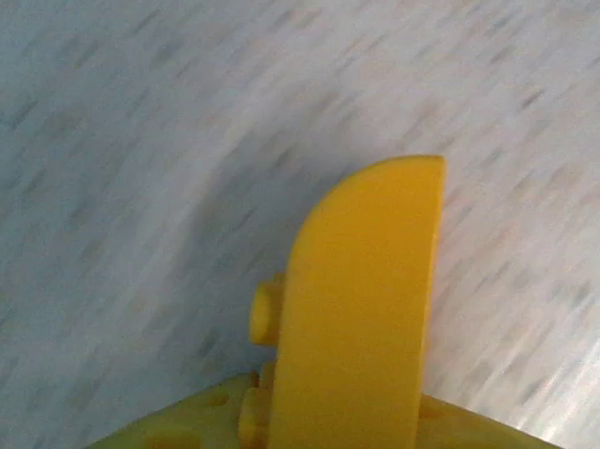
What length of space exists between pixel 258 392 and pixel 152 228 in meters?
0.043

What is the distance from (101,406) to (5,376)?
21mm

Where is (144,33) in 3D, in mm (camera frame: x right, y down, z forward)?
(-31, -38, 100)

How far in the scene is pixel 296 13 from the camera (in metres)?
0.098

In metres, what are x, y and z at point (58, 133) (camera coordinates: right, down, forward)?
(-0.048, -0.018, 0.101)

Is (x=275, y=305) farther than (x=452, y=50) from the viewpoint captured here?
No

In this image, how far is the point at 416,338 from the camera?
0.060 m

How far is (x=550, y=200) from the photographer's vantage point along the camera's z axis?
9.4 centimetres

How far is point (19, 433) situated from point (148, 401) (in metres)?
0.028

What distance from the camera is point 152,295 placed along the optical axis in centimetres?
10.0

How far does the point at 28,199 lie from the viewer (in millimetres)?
102

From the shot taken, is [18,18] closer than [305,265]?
No

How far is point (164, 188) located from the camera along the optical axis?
100 mm

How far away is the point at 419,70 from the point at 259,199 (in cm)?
4.0

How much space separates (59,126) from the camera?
0.332 feet

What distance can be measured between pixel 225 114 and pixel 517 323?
0.070 meters

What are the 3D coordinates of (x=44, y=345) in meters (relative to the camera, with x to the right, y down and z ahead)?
(-0.052, 0.024, 0.101)

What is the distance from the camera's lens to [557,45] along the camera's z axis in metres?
0.094

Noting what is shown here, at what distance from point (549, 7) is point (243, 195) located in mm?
70

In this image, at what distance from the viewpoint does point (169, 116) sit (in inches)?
3.93

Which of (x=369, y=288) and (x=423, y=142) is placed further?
(x=423, y=142)
